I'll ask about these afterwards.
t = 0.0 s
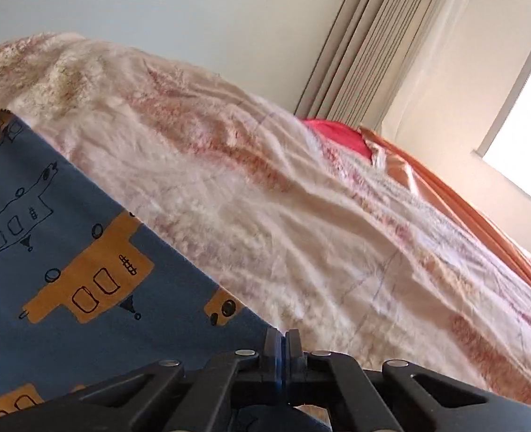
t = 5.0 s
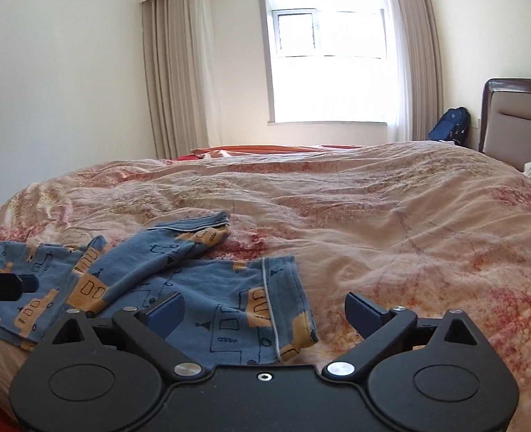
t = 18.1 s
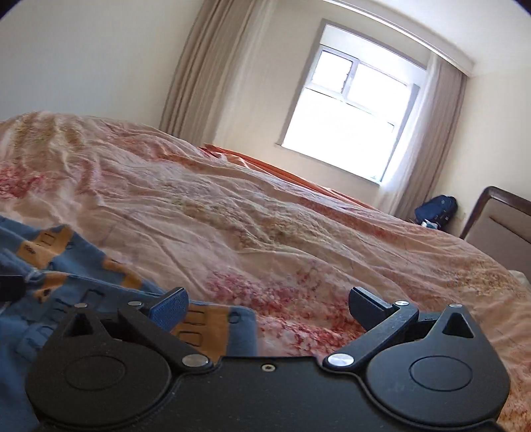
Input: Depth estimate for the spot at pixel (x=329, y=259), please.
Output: 33.1 centimeters
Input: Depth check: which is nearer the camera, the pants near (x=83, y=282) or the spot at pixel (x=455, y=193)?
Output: the pants near (x=83, y=282)
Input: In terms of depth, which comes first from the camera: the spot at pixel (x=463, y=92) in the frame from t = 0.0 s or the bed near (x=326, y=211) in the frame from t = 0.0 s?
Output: the bed near (x=326, y=211) in the frame from t = 0.0 s
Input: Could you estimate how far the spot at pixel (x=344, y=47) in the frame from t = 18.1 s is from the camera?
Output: 244.9 centimeters
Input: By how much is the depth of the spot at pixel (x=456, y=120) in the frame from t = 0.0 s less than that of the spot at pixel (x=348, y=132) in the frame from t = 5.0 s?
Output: 44.7 centimeters
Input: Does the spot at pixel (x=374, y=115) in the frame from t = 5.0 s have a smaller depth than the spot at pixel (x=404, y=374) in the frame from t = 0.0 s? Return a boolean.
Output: false
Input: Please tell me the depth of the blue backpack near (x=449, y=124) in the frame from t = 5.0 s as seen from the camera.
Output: 174.1 centimeters
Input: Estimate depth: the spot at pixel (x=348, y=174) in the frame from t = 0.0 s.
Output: 61.3 centimeters
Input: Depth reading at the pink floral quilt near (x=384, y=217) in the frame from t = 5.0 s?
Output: 32.5 centimeters
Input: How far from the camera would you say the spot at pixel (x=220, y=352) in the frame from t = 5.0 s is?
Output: 16.7 centimeters
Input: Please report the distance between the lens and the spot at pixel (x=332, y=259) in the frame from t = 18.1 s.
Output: 33.4 centimeters
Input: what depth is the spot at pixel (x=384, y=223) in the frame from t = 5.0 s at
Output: 31.4 centimeters
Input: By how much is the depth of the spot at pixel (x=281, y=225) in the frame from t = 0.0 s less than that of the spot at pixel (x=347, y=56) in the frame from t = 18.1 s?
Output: 228.4 centimeters
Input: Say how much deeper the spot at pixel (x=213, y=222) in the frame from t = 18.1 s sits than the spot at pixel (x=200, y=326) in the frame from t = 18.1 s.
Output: 16.1 centimeters
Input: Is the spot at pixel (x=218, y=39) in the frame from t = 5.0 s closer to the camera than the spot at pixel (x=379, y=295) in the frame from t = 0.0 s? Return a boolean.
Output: false
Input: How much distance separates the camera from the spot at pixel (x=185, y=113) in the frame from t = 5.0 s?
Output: 256.9 centimeters
